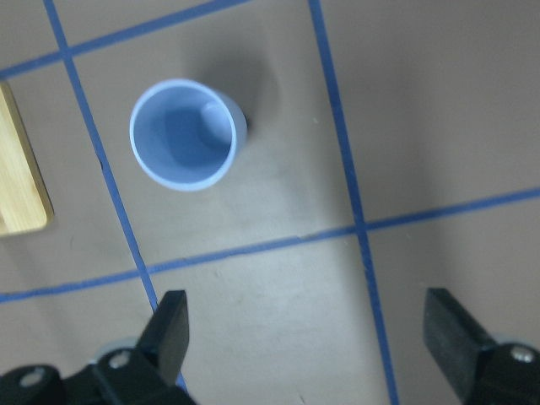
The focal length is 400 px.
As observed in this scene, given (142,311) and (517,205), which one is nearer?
(517,205)

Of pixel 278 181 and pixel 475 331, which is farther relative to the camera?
pixel 278 181

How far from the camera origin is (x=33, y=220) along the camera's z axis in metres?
0.416

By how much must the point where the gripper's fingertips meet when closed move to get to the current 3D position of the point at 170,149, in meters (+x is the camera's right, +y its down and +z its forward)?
(-0.104, -0.083, 0.185)

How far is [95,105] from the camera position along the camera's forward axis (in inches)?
15.15

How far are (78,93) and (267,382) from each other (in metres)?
0.368

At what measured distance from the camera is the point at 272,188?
389 millimetres

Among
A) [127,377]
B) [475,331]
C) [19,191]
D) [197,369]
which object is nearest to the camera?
[127,377]

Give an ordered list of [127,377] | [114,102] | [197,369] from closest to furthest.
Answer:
[127,377], [114,102], [197,369]

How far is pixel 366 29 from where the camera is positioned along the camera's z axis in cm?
34.2

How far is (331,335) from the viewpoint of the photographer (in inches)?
16.75

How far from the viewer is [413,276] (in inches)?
15.65

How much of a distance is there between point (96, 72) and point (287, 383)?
1.263ft

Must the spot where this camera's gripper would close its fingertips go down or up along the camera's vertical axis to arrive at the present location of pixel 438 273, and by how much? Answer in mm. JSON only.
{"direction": "down", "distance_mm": 34}

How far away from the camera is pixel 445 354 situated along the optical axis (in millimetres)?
126

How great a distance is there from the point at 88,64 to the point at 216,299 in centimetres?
26.8

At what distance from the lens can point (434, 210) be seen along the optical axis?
378mm

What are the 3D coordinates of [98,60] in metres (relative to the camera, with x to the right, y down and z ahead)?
(-0.169, -0.133, 0.373)

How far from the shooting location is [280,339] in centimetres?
43.3

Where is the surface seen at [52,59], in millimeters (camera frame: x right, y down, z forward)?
(-215, -136, 377)

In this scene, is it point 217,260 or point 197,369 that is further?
point 197,369

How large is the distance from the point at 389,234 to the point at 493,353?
290mm

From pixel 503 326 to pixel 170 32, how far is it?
435 mm

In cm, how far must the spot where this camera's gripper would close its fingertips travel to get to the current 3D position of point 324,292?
26.3

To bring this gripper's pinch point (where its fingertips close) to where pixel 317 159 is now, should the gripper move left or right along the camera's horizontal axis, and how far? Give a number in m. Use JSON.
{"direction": "right", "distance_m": 0.027}

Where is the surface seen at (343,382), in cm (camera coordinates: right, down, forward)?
(7.5, 20.3, 44.0)

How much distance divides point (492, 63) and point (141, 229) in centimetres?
36.8
